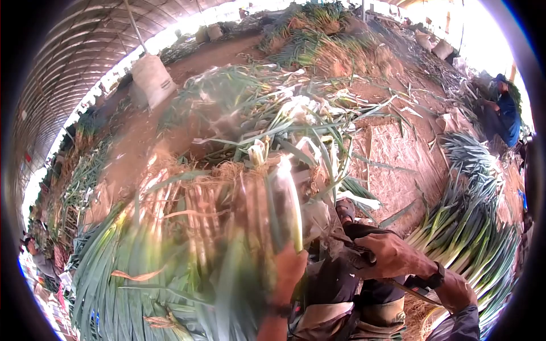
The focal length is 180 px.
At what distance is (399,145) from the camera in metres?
0.947

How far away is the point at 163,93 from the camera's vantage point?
1824mm

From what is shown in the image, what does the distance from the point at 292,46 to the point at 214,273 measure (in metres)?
2.257

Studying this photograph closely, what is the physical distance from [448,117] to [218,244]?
1.827 meters

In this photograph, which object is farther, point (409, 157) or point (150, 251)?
point (409, 157)

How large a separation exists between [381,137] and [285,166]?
0.843 metres

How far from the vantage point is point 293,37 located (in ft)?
5.519

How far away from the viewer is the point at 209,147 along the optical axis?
121.3cm

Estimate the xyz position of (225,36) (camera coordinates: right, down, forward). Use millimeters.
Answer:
(-1418, -4173, 3800)

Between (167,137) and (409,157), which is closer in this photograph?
(409,157)

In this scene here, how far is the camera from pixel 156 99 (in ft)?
6.036

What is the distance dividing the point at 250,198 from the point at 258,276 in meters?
0.262

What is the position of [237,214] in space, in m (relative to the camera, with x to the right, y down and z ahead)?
(-0.120, 0.126, 0.576)

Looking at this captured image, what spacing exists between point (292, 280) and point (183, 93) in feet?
6.518

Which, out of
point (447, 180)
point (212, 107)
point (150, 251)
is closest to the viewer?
point (150, 251)

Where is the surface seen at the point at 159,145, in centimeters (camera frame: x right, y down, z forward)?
(-112.1, -32.2, 145.1)

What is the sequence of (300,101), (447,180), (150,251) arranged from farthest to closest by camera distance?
(300,101) > (447,180) > (150,251)

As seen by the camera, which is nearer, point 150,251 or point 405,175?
point 150,251

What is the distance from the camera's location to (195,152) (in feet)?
4.042

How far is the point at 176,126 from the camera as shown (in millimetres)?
1512

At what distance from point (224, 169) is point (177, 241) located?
356mm

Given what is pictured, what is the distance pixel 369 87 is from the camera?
4.374ft

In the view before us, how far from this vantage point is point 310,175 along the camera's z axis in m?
0.675
